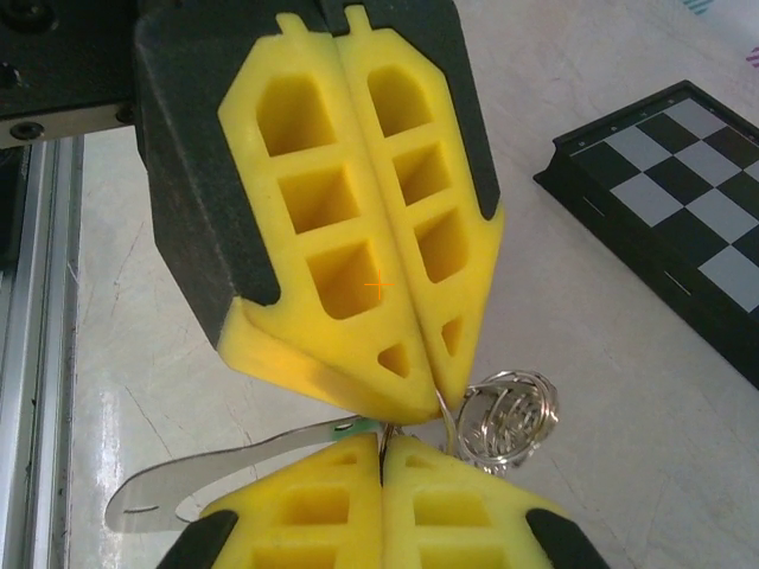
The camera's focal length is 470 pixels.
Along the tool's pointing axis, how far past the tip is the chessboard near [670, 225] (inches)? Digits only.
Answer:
9.7
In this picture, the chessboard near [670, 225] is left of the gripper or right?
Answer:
right
